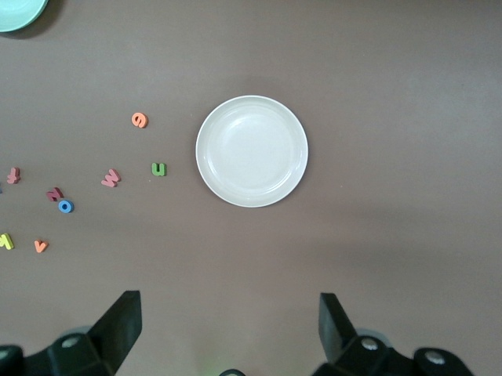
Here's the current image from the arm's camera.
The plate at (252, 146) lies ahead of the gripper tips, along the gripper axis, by 16 inches.
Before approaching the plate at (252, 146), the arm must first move 1 inch to the right and 4 inches up.
